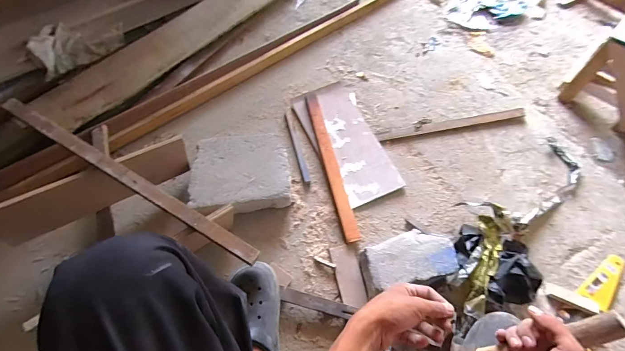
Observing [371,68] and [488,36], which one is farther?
[488,36]

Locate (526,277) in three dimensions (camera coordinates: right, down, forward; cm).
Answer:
(46.8, 22.3, 70.5)

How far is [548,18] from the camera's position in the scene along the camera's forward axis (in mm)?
1350

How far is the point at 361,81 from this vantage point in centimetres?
108.3

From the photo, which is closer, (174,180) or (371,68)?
(174,180)

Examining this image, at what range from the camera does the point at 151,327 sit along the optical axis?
250 mm

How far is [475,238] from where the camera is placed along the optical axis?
0.759 m

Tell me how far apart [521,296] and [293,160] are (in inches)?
25.14

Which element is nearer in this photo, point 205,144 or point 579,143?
point 205,144

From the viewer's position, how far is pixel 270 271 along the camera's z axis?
66.5 cm

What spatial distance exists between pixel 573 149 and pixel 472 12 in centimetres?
69.7

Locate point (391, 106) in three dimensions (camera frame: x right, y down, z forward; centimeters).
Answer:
(25.1, -22.1, 103.2)

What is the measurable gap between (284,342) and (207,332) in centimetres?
46.2

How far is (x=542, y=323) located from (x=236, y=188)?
62.8 centimetres

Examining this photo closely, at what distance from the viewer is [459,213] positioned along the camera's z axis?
858 millimetres

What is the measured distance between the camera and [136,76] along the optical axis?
100.6 centimetres

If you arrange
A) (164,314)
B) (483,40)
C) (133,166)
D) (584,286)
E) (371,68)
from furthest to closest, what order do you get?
(483,40) > (371,68) > (584,286) > (133,166) > (164,314)

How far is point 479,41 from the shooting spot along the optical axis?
4.124 feet

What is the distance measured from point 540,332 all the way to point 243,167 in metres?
0.652

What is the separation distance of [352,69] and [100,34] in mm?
838

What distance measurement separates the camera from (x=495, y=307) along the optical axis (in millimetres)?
708

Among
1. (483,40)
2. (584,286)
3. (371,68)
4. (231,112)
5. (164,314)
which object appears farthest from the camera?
(483,40)

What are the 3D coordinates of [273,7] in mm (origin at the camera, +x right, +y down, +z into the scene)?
(-151, -646, 1236)
